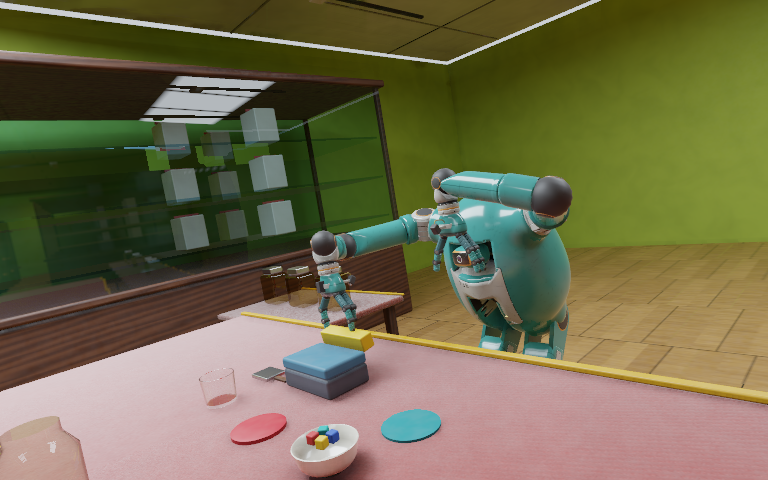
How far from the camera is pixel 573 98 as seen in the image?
6.708m

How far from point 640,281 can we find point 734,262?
1.068 metres

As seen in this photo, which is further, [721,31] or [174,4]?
[721,31]

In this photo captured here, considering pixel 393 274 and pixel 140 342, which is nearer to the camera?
pixel 140 342

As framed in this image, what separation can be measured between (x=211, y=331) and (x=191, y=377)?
603mm

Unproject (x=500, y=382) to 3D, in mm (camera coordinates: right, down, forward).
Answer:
(264, 323, 1037)

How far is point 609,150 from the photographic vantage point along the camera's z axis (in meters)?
6.480

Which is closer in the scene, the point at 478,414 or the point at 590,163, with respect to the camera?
the point at 478,414

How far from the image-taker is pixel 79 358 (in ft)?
9.308

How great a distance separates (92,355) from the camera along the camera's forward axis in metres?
2.884

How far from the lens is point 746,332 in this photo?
116.61 inches

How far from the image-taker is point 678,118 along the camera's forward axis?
5819mm

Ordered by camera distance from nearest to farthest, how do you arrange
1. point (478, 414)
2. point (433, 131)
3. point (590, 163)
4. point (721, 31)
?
point (478, 414) < point (721, 31) < point (590, 163) < point (433, 131)

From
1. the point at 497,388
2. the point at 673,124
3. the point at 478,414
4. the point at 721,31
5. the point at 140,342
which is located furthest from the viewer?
the point at 673,124

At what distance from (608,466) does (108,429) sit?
112.1 cm

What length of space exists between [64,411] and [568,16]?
288.73 inches

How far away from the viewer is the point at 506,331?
1662 millimetres

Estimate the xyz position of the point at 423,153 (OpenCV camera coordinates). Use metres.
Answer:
(0.660, -1.445, 7.641)

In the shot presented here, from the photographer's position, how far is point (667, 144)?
595.7cm

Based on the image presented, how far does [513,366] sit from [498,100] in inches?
281.81

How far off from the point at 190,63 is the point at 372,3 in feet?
7.082

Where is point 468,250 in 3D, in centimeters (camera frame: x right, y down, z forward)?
(22.0, 2.7, 119.2)

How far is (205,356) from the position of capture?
1636 mm
